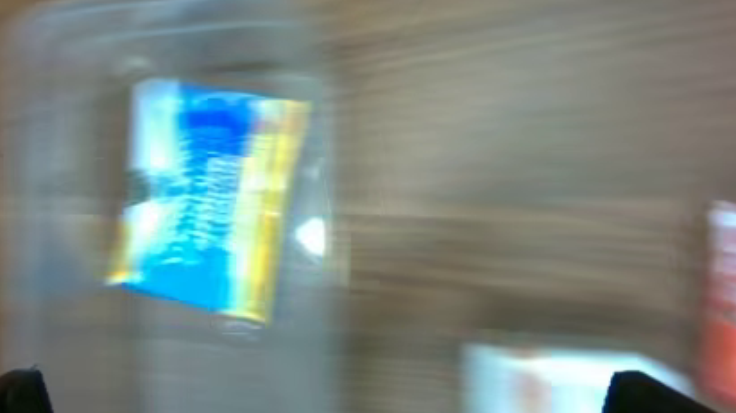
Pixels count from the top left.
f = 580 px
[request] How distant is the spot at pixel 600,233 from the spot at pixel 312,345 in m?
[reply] about 0.162 m
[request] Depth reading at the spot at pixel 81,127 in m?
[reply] about 0.342 m
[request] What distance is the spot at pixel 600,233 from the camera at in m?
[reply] about 0.303 m
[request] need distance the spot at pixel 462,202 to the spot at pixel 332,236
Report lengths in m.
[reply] about 0.073 m
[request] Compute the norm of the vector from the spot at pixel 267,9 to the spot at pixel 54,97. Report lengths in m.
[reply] about 0.147 m
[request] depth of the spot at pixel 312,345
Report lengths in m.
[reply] about 0.323 m
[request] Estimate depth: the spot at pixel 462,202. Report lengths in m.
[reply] about 0.312 m
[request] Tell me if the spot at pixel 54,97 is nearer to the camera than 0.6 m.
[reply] yes
